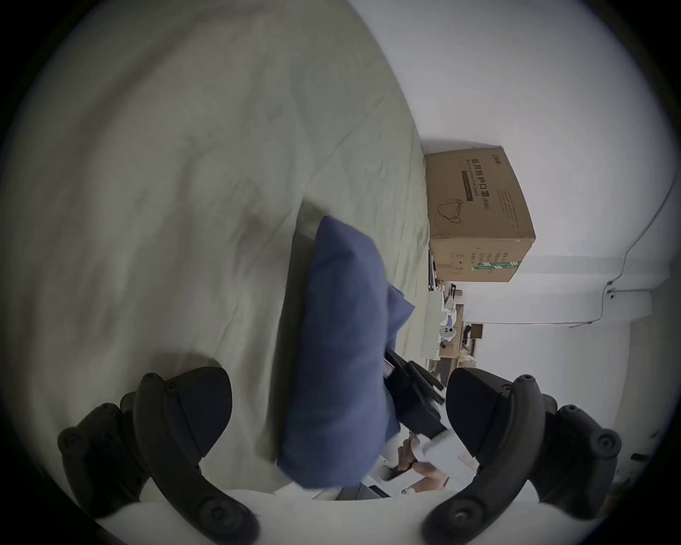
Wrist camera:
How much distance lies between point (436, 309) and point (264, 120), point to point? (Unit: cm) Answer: 82.0
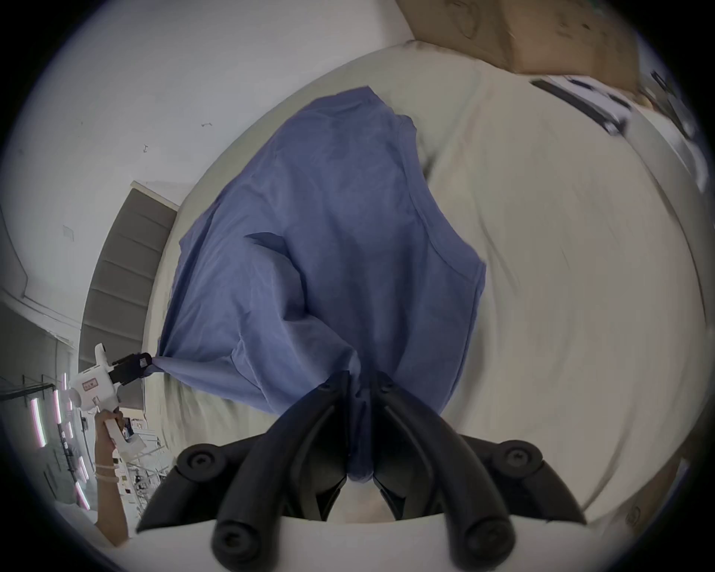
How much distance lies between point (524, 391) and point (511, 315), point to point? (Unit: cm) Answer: 5.1
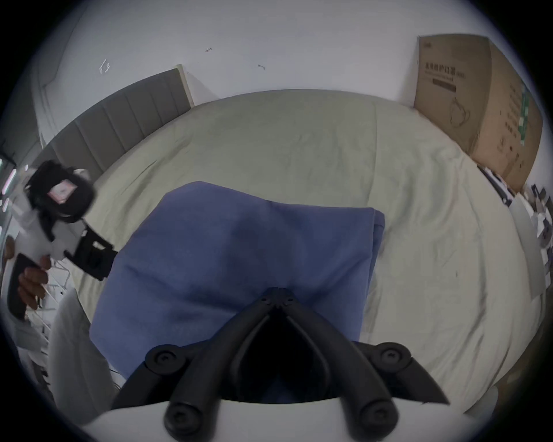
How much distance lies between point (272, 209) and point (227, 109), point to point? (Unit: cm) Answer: 61.4
